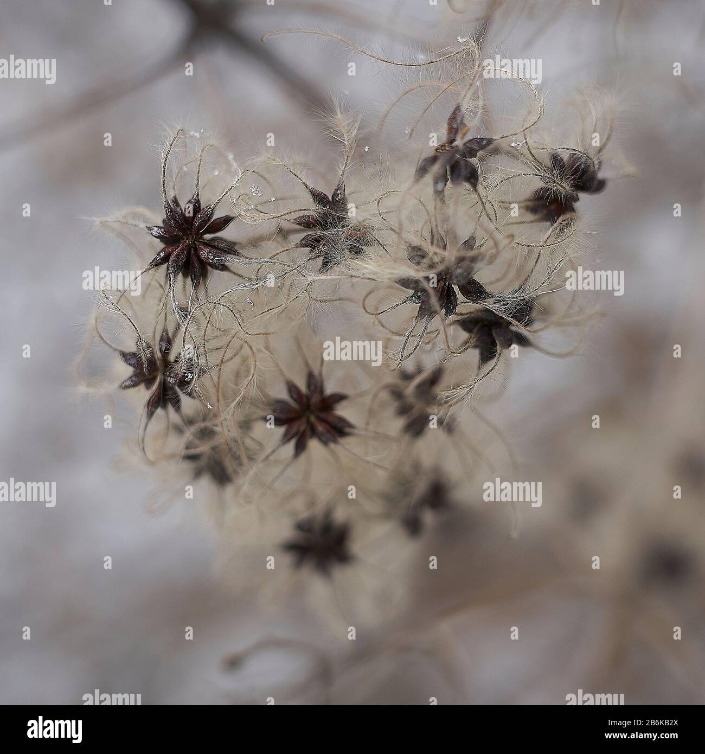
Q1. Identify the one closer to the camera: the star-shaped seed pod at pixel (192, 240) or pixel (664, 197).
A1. Looking at the star-shaped seed pod at pixel (192, 240) and pixel (664, 197), the camera sits closer to the star-shaped seed pod at pixel (192, 240).

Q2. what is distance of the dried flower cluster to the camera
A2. The estimated depth of the dried flower cluster from the camera is 7.2 cm.

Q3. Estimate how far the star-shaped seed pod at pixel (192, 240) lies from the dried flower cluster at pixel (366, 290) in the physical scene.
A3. Straight-line distance, the dried flower cluster at pixel (366, 290) to the star-shaped seed pod at pixel (192, 240): 2.0 cm.

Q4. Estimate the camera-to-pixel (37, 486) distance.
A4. Pixel (37, 486) sits 9.1 cm from the camera.

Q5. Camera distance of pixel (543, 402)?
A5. Pixel (543, 402) is at a depth of 9.0 cm.

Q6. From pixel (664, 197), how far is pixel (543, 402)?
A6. Taking depth into account, pixel (664, 197) and pixel (543, 402) are 3.3 cm apart.

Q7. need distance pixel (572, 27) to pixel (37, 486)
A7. Straight-line distance, pixel (572, 27) to pixel (37, 486): 9.8 cm.

